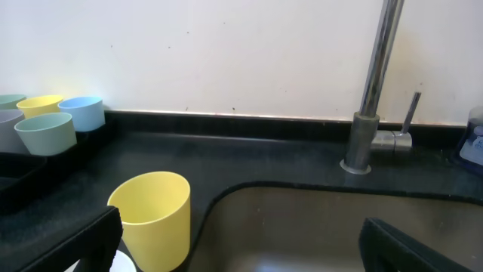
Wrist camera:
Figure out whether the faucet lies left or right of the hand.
Right
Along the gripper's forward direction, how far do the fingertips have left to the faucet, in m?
Approx. 0.261 meters
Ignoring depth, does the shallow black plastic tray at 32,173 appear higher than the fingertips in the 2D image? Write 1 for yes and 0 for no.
1
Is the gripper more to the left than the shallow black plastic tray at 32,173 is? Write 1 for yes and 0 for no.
0
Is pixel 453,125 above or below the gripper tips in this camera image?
Above
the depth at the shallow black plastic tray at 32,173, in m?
Approx. 0.346 meters
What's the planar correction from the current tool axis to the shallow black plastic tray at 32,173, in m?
Left 0.297 meters and down 0.134 meters
